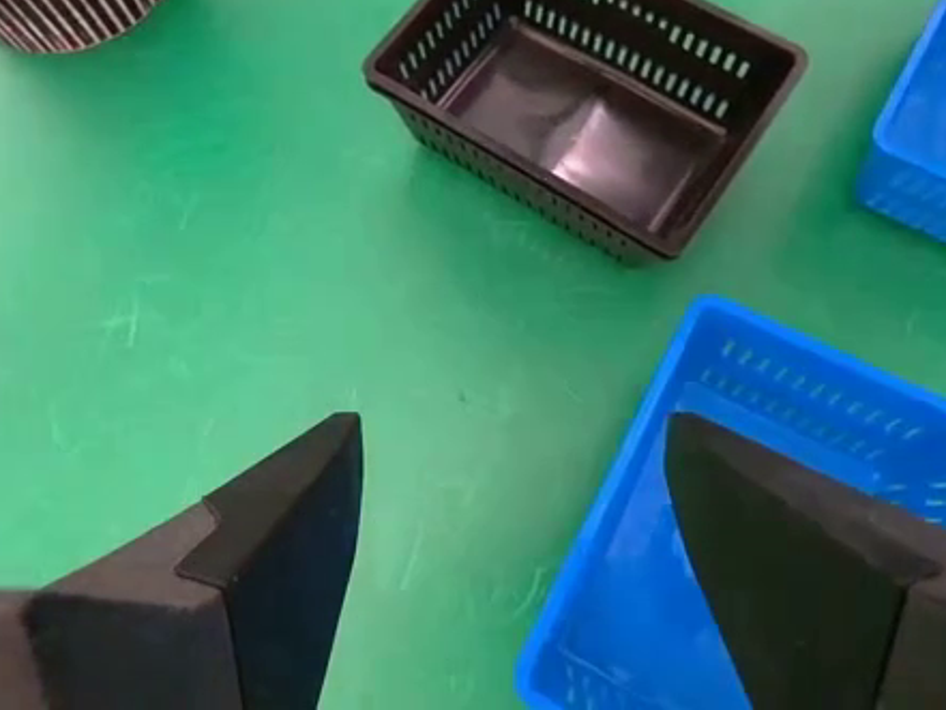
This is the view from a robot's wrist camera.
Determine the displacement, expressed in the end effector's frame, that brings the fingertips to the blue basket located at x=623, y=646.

2.2 inches to the right; 6.0 inches down; 4.5 inches forward.

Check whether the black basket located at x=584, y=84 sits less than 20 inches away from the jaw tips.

Yes.

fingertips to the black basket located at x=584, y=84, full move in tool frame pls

2.2 inches to the right; 2.1 inches up; 10.9 inches forward.

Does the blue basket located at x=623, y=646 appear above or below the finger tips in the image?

Below.

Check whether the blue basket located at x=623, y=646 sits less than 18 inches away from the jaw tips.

Yes.

